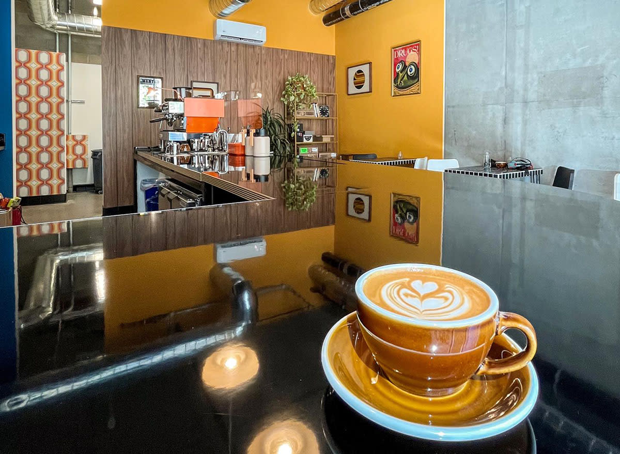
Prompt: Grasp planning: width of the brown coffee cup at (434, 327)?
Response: 9.5 cm.

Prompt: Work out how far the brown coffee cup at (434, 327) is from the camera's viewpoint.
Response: 39.0 cm.

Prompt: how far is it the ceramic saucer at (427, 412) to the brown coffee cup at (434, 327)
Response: 6.6 cm.

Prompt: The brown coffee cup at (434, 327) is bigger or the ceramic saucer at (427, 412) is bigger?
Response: The ceramic saucer.

